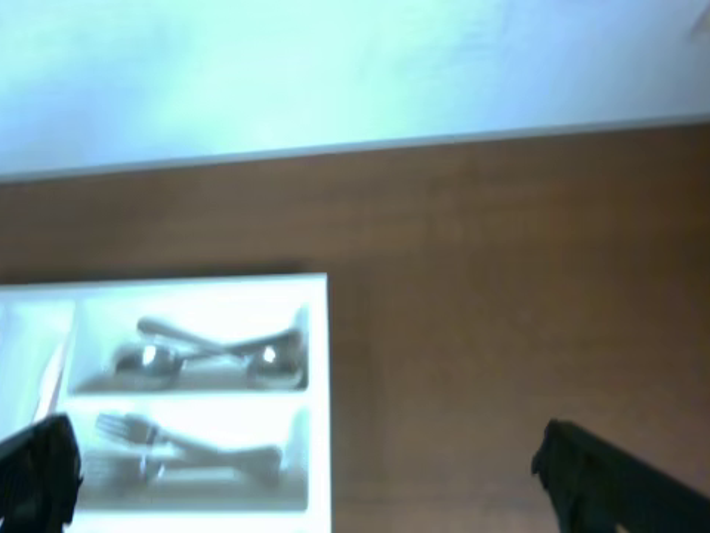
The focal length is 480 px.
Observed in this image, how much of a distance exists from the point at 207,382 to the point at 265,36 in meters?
0.36

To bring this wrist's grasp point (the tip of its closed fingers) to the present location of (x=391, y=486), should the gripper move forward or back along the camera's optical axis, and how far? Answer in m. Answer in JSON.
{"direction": "forward", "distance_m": 0.358}

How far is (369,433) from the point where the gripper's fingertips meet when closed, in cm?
39.9

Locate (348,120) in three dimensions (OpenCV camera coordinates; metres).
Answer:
(-0.009, -0.177, 0.583)

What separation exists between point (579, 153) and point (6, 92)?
66.5 cm

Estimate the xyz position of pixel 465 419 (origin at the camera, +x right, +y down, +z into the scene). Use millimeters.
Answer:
(105, 148, 477)

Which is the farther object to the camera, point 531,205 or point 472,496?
point 531,205

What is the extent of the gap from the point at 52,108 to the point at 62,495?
22.57 inches

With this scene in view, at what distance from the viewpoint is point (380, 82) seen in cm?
53.3

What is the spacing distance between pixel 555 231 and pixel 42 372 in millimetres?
592

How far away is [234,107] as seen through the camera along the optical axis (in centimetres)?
54.9

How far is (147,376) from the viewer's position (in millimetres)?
488

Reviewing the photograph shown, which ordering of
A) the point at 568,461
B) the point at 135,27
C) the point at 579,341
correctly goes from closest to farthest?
the point at 568,461 → the point at 135,27 → the point at 579,341

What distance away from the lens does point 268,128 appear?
58.3 cm

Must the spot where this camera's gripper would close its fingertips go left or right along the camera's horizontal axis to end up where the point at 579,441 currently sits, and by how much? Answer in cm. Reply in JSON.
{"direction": "right", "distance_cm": 4.8}

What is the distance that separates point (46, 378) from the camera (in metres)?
0.49

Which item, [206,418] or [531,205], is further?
[531,205]

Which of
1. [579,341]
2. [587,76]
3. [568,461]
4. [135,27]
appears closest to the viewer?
[568,461]

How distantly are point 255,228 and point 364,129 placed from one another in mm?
183

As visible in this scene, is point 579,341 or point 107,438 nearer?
point 107,438

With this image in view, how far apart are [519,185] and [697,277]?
202mm

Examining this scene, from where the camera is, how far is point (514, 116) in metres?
0.59

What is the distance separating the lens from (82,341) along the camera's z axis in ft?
1.56

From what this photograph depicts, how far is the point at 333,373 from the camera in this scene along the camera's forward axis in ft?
1.63

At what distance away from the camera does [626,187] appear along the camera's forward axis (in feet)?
1.91

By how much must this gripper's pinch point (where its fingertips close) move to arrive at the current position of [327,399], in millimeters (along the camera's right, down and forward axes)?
(-16, 87, 345)

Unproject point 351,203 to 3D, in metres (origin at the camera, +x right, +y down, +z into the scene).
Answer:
(-0.006, -0.075, 0.578)
